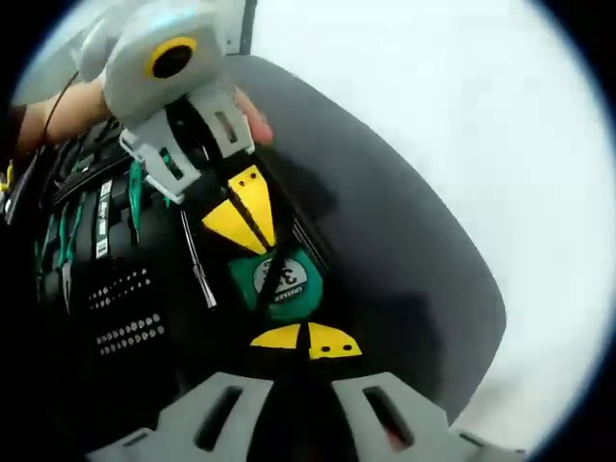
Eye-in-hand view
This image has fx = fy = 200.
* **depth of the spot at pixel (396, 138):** 318 mm
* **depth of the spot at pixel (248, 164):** 124 mm
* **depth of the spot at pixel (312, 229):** 177 mm
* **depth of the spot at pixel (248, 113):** 130 mm
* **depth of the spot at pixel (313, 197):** 204 mm
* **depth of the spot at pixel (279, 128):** 270 mm
